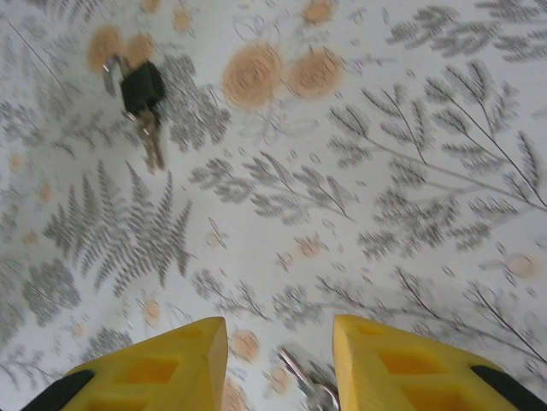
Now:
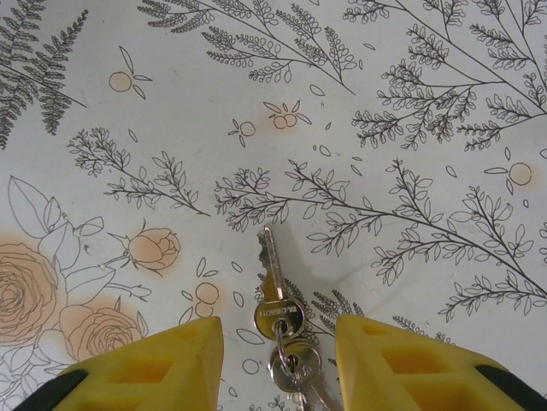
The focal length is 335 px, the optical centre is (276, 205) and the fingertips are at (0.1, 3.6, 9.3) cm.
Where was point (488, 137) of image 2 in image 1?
[478, 236]
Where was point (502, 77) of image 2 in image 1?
[481, 182]
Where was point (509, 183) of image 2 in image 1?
[509, 275]
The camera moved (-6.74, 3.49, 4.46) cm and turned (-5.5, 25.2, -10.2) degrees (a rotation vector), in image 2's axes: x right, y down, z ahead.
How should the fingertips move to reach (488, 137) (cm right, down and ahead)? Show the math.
Same point in image 1: (478, 236)
Lens distortion: small
Corrected for the turn = (478, 236) rotated by (5.5, -25.2, 10.2) degrees = (306, 220)
Disparity in x = 306 - 488 = -182 px
Pixels from centre = 306 - 276 = 30 px
Depth = (focal length · move right - pixels from centre · move ahead) / disparity = (335 · (-6.74) - 30 · 4.46) / (-182) = (-2257.9 - 133.8) / (-182) = -2391.7 / (-182) = 13.1 cm
Right of the camera = (x - centre x) · depth / focal length = (488 - 276) · 13.1 / 335 = 8.3 cm
Down from the camera = (y - centre y) · depth / focal length = (137 - 205) · 13.1 / 335 = -2.7 cm
Offset = (right, down, depth) - fingertips = (8.3, -2.7, 13.1) - (0.1, 3.6, 9.3) = (8.2, -6.3, 3.8) cm
Would the fingertips close on that exact spot? no
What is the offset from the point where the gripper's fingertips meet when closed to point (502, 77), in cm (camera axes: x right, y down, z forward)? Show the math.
Same point in image 1: (481, 182)
Lens distortion: small
Corrected for the turn = (481, 182) rotated by (5.5, -25.2, 10.2) degrees = (317, 174)
Disparity in x = 317 - 502 = -185 px
Pixels from centre = 317 - 276 = 41 px
Depth = (focal length · move right - pixels from centre · move ahead) / disparity = (335 · (-6.74) - 41 · 4.46) / (-185) = (-2257.9 - 182.86) / (-185) = -2440.76 / (-185) = 13.2 cm
Right of the camera ≈ 9.1 cm
Down from the camera ≈ -5.1 cm
Offset = (right, down, depth) - fingertips = (9.1, -5.1, 13.2) - (0.1, 3.6, 9.3) = (9.0, -8.7, 3.9) cm
Would the fingertips close on that exact spot? no
